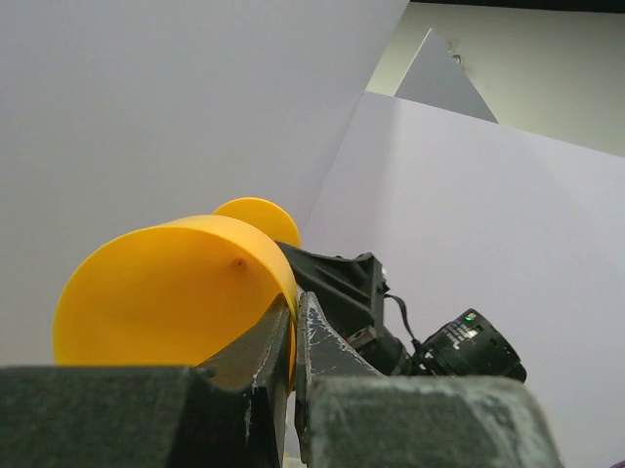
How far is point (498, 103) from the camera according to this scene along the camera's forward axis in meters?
2.116

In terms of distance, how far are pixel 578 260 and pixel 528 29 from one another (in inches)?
78.94

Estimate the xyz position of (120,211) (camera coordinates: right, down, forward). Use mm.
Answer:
(-351, -47, 673)

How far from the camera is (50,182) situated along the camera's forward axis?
1.891ft

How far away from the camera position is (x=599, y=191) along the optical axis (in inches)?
26.84

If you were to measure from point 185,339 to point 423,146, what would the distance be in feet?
2.778

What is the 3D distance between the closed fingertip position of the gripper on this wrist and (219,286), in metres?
0.039

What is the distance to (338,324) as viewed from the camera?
0.243 metres

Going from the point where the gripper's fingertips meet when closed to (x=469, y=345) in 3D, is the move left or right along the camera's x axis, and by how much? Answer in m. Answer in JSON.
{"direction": "right", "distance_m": 0.125}

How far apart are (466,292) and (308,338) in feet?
2.501

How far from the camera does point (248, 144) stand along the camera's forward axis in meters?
0.821

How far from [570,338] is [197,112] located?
791 mm

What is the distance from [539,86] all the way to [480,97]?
0.810 metres

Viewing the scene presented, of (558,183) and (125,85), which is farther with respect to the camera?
(558,183)

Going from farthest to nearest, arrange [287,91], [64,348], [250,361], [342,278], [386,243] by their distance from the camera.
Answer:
1. [386,243]
2. [287,91]
3. [342,278]
4. [64,348]
5. [250,361]

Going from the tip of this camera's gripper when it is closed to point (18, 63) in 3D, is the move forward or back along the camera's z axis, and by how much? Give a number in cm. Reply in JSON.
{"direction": "forward", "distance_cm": 34.8}

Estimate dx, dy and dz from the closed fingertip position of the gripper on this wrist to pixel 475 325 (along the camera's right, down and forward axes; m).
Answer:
(0.132, 0.044, 0.150)

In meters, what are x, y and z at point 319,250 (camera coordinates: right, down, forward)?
(0.006, 0.034, 1.025)

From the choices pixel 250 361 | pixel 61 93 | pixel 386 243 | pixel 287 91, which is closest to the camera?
pixel 250 361

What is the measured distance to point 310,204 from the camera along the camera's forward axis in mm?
1058

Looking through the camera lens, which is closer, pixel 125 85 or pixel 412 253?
pixel 125 85

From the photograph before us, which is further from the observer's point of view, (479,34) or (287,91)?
(479,34)

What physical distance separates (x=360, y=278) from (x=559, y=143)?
65.7 cm

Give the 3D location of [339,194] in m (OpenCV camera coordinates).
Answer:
(0.059, -0.115, 1.023)

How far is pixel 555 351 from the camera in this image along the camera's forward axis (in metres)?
0.678

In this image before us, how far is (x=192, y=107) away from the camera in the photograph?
694mm

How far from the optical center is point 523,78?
81.35 inches
